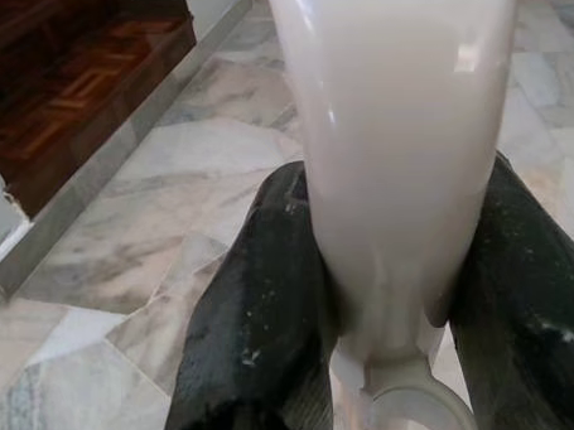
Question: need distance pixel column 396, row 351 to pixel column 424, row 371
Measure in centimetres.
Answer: approx. 0.5 cm

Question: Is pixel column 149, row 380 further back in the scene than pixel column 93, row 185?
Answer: nope

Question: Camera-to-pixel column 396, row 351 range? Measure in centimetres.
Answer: approx. 7.3 cm

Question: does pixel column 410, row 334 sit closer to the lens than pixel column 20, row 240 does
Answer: yep

